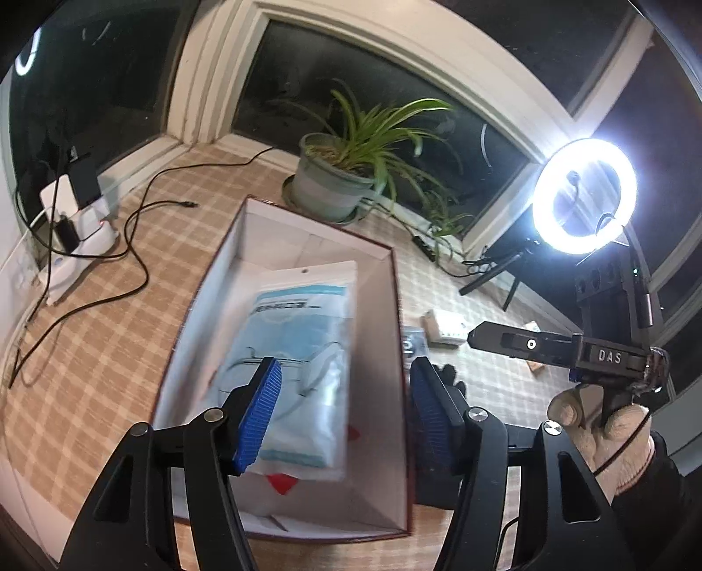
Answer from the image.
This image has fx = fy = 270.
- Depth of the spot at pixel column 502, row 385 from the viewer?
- 42.6 cm
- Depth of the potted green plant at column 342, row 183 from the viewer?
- 39.2 cm
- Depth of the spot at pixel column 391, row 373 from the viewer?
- 23.9 cm
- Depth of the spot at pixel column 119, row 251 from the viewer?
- 25.6 cm
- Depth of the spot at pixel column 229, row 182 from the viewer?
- 42.7 cm
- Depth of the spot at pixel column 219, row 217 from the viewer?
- 36.9 cm
